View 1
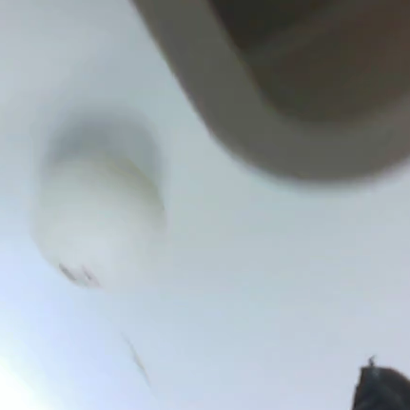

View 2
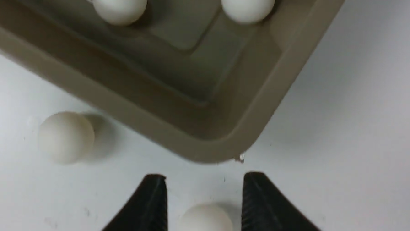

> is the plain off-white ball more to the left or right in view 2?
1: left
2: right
1
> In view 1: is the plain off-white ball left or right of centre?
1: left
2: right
1
